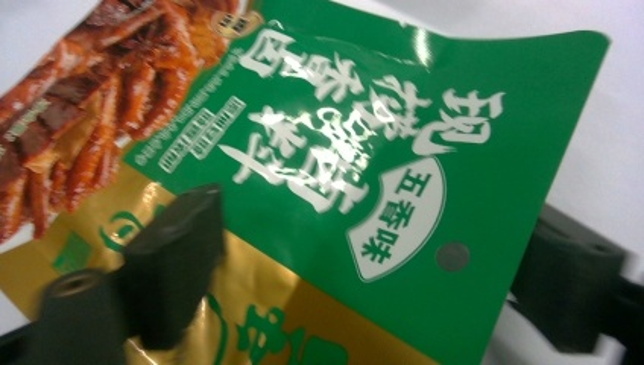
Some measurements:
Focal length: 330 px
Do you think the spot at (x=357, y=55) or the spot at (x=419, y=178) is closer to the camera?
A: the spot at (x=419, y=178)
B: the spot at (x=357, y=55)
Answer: A
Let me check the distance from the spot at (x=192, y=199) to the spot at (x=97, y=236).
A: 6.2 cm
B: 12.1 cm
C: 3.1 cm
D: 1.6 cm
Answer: A
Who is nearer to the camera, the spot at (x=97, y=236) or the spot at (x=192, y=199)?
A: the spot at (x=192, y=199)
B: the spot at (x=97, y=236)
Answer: A
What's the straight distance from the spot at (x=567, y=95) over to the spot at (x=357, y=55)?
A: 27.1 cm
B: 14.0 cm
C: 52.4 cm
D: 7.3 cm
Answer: D
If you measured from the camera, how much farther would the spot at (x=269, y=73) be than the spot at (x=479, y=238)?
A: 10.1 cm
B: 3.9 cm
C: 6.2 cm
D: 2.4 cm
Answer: B
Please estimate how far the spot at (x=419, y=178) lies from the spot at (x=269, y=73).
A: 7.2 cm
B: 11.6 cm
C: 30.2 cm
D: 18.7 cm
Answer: A
